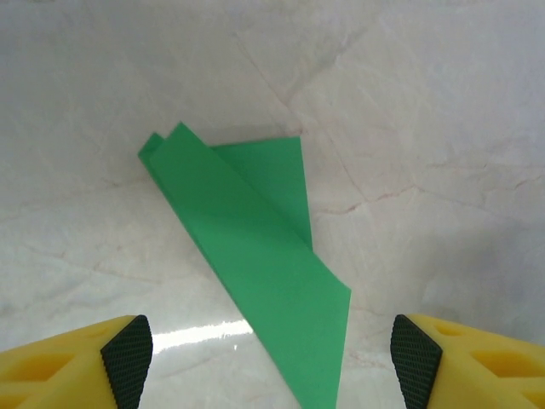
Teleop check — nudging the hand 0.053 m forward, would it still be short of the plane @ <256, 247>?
Yep
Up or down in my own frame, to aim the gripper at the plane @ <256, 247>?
Down
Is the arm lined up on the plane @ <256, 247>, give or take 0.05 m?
Yep
